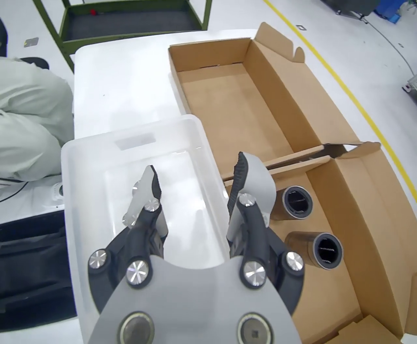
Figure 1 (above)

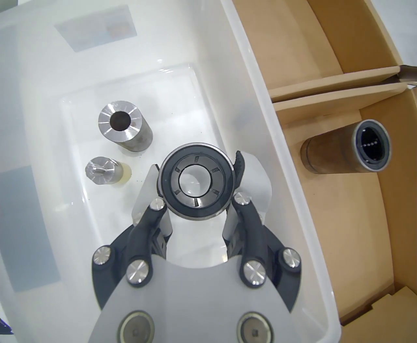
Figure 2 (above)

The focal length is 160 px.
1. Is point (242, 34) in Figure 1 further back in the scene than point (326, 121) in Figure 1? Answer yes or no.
Yes
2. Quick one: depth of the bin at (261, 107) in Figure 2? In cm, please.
10 cm
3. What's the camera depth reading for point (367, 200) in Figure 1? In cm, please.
28 cm
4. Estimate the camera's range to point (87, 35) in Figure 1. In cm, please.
68 cm
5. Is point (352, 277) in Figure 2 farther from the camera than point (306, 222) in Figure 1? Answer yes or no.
No
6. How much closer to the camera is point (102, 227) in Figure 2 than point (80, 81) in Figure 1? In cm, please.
19 cm
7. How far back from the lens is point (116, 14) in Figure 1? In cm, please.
78 cm
